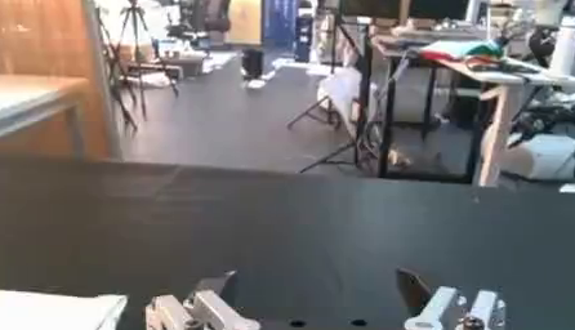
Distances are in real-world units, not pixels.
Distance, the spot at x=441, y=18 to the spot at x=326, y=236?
3831 mm.
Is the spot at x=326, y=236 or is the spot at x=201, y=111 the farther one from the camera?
The spot at x=201, y=111.
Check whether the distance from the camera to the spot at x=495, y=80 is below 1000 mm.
No.
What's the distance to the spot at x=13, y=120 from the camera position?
973 mm.
